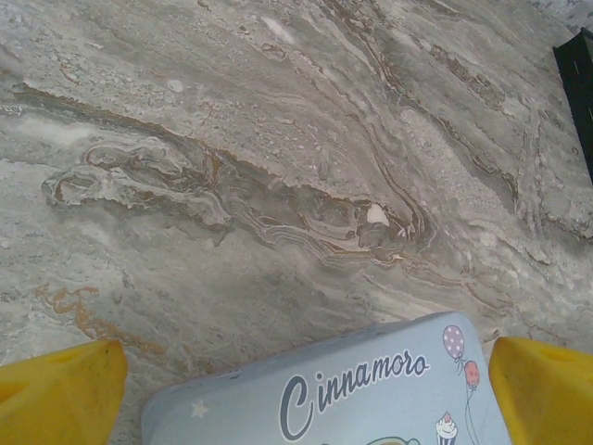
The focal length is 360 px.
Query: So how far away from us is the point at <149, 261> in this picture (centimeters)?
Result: approximately 21.0cm
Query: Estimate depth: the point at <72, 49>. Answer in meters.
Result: approximately 0.227m
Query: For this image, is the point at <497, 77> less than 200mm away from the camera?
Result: no
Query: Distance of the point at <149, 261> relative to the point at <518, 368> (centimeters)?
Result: approximately 18.8cm
